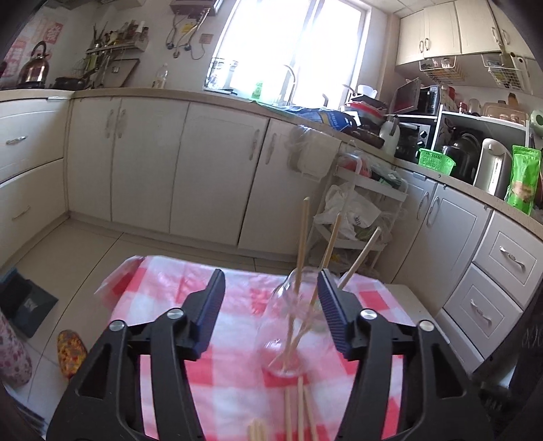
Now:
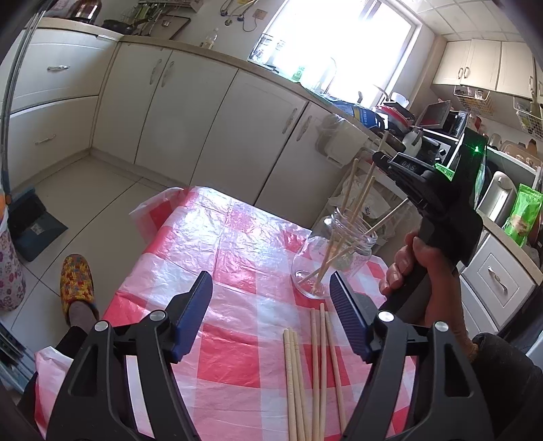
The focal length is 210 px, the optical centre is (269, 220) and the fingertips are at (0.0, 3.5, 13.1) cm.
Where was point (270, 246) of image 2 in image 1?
[233, 315]
